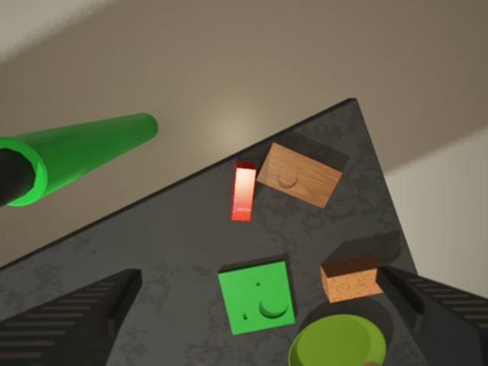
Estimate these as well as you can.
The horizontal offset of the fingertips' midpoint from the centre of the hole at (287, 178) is 72 mm.
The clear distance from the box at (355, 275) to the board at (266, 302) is 54 mm.
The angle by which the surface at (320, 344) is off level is 0°.
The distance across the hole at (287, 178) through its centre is 28 mm.
